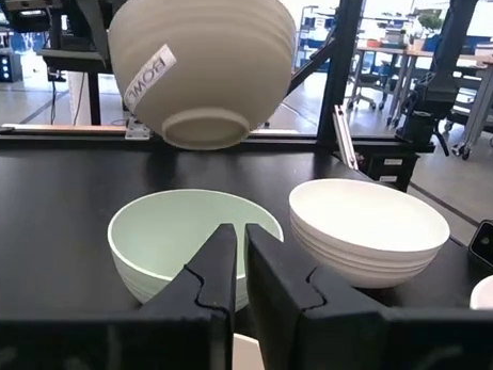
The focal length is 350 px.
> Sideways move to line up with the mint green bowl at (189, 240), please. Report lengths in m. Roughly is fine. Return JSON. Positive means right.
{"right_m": -0.03}
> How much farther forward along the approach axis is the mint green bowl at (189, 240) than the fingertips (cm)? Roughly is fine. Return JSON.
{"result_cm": 22}
